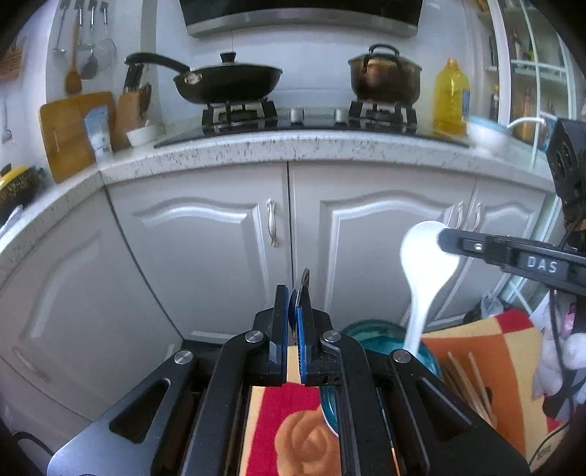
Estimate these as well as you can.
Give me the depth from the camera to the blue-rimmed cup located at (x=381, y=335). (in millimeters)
That's 177 millimeters.
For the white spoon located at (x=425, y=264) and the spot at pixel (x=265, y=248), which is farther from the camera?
I'd go with the spot at pixel (x=265, y=248).
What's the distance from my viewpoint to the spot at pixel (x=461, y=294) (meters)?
It's about 0.608 meters away.
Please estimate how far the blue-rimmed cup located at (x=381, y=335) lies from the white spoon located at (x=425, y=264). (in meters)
Just about 0.074 meters.
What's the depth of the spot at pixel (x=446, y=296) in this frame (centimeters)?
About 61.3 centimeters.
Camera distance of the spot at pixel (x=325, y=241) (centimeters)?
Approximately 48.7 centimeters.
